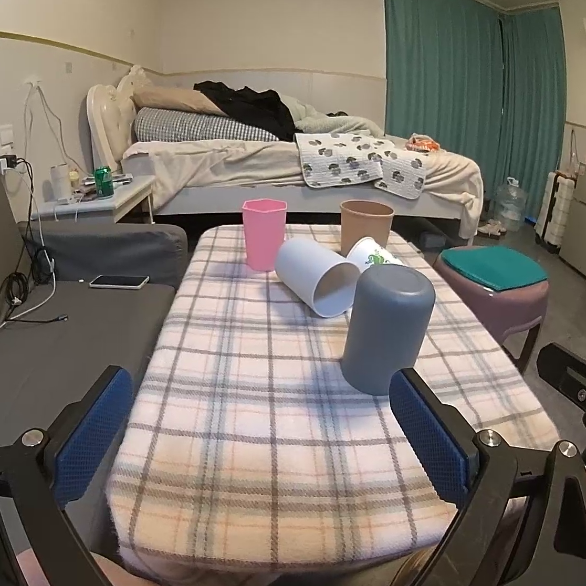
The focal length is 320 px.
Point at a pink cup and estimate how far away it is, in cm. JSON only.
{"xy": [264, 233], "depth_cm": 44.4}
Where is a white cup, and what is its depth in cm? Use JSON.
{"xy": [314, 280], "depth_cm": 34.1}
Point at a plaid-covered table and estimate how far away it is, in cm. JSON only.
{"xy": [272, 419], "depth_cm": 24.4}
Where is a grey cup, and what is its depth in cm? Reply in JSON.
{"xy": [387, 330], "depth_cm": 23.2}
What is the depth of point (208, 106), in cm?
156.7
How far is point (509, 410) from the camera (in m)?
0.219
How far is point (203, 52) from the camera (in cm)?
236.0
